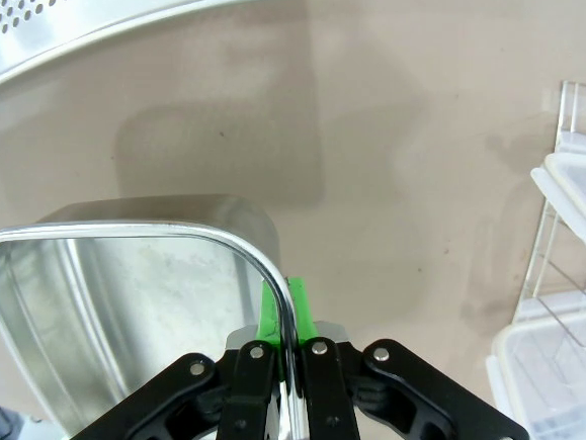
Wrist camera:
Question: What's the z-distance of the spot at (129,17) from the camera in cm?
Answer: 21.2

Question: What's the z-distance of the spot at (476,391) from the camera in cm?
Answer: 35.3

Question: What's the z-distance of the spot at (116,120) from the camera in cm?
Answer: 24.3

